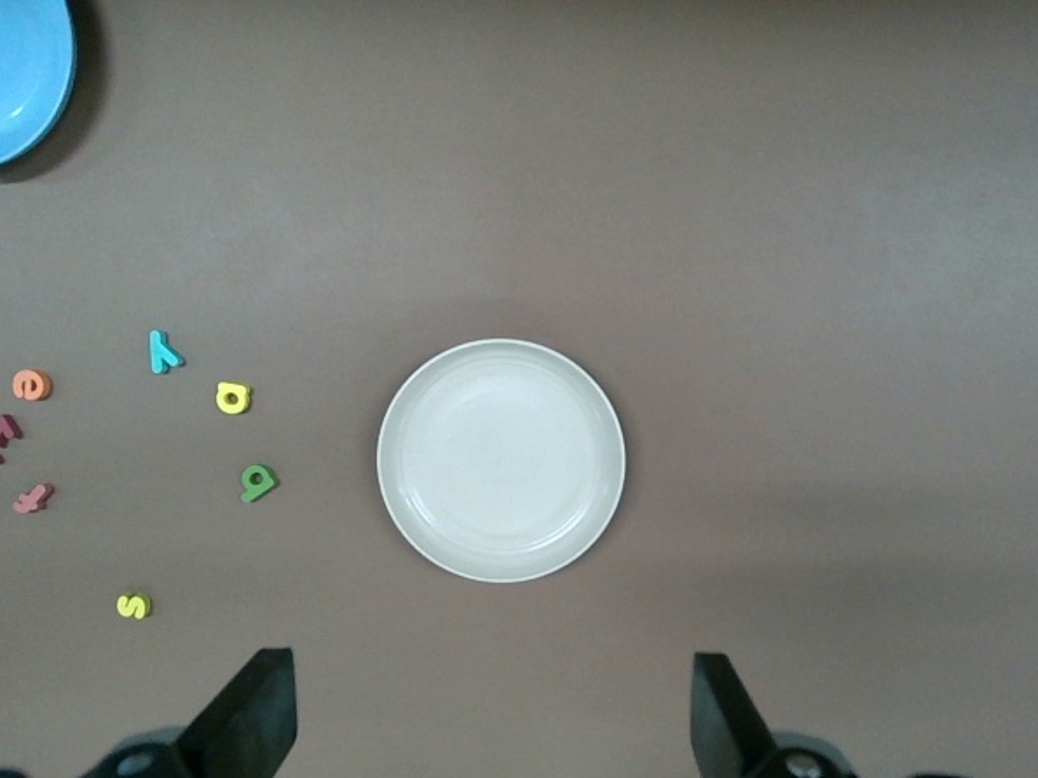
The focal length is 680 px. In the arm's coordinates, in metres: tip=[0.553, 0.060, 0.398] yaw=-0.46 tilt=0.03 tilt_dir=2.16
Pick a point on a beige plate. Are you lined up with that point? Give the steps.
Beige plate: at (499, 457)
Spot straight below the gripper: (541, 446)
Error right in the image: about -0.034 m
Error up in the image: about -0.009 m
Image right, in the arm's axes = (cos(yaw), sin(yaw)) = (cos(-0.46), sin(-0.46)) = (0.896, -0.444)
Image up, in the arm's axes = (-sin(yaw), cos(yaw)) = (0.444, 0.896)
Move = error right * image right + error up * image up = -0.034 * (0.896, -0.444) + (-0.009) * (0.444, 0.896) = (-0.034, 0.007) m
New position = tip + move = (0.553, 0.060) + (-0.034, 0.007) = (0.519, 0.067) m
Distance to move = sqrt((-0.034)^2 + 0.007^2) = 0.035 m
Lined up (within 0.02 m)? 0.035 >= 0.02, so no
